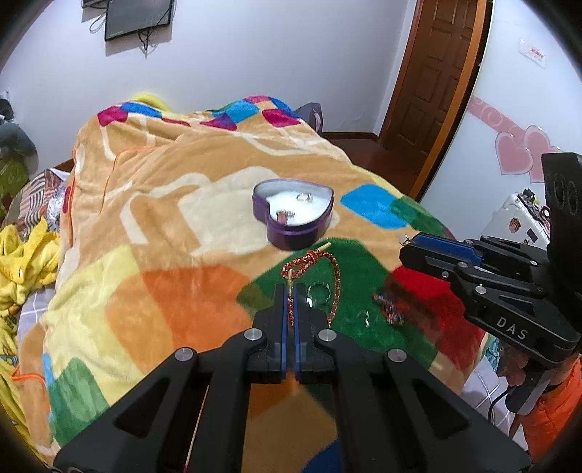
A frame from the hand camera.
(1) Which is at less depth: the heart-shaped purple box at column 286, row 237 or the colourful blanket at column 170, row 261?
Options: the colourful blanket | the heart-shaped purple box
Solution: the colourful blanket
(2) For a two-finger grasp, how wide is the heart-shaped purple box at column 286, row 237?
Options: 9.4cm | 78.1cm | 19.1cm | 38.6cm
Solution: 9.4cm
